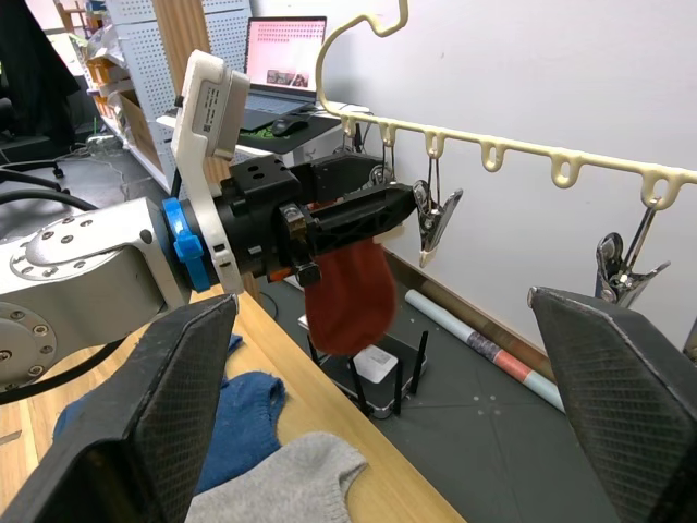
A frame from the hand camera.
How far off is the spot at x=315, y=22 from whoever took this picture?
It's roughly 125.1 cm from the lens.
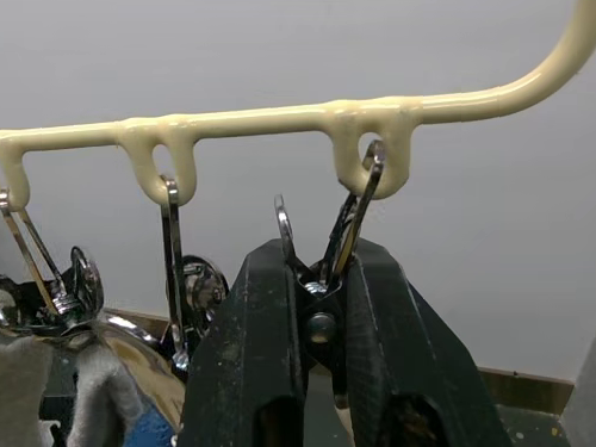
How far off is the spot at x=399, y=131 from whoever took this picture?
It's roughly 8.5 cm from the lens.
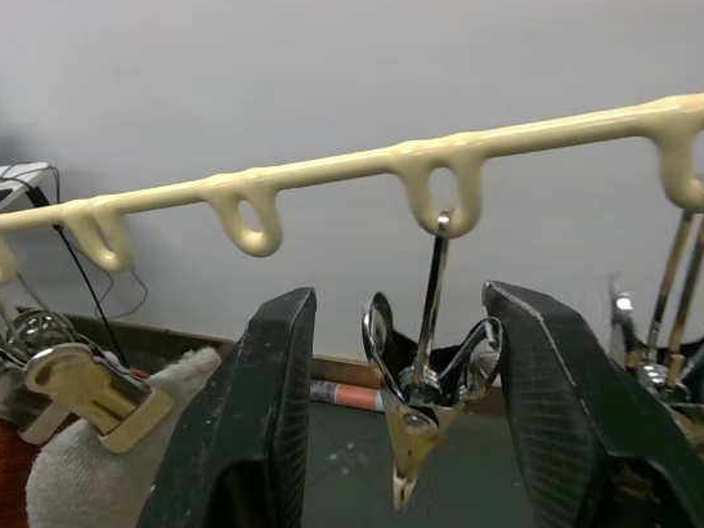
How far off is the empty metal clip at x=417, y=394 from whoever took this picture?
It's roughly 11.2 cm from the lens.
